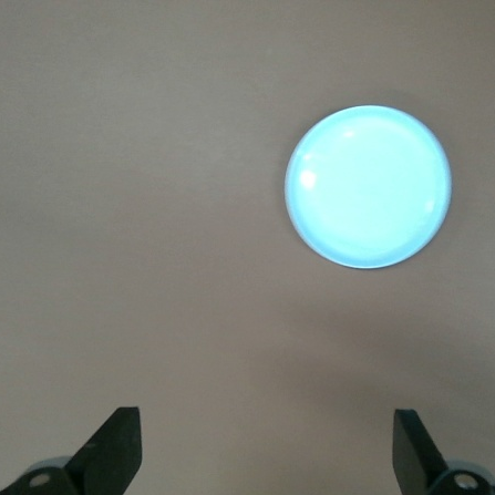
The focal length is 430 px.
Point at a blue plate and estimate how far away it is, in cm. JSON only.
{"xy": [368, 186], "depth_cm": 50.5}
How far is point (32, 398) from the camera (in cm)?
56.2
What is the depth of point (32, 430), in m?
0.57
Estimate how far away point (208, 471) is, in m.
0.56
